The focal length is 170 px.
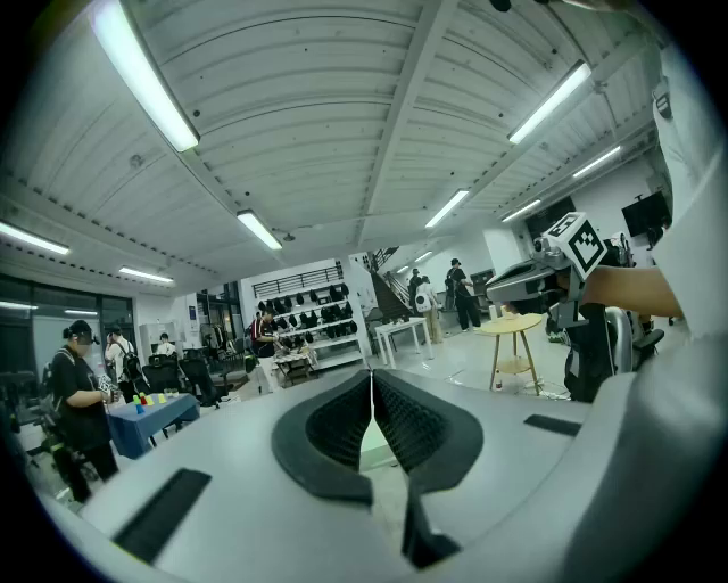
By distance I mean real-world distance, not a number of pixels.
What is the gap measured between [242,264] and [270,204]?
2.471 meters

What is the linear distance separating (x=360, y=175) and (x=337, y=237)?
193.2 cm

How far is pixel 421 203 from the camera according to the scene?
3.120m

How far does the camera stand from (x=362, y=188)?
2.353 meters

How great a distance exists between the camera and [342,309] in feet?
12.205

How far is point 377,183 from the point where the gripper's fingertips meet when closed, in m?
2.409

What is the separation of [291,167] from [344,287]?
2.515 meters

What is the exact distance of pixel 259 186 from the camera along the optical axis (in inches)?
67.86

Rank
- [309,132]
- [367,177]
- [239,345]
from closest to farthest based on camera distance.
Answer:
1. [309,132]
2. [367,177]
3. [239,345]

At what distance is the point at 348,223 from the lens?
3.364m

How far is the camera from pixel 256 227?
6.412 feet

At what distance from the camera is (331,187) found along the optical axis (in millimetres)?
2178

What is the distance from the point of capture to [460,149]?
1.779 metres

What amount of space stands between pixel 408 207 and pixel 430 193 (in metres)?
0.544

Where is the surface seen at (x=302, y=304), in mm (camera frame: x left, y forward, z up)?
(1382, 3552, -372)

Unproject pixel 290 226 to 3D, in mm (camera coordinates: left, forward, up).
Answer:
(1367, 2864, 1109)

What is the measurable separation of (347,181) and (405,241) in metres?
2.853

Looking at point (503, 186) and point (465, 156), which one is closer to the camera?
point (465, 156)

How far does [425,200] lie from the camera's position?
307.0 centimetres

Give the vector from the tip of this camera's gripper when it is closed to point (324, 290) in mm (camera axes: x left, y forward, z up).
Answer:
(941, 3680, -28)

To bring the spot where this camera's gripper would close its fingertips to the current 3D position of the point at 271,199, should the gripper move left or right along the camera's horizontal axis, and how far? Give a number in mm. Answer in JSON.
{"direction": "left", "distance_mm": 1315}

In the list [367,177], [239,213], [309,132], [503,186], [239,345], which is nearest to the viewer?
[309,132]

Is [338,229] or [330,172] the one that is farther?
[338,229]

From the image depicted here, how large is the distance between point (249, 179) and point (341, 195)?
1.296m

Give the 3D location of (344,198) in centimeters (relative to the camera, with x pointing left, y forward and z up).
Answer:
(34.9, 250.8, 139.0)

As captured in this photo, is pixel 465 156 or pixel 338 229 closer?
pixel 465 156

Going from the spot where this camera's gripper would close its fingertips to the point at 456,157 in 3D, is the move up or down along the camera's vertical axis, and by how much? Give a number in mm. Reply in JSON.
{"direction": "up", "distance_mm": 1903}
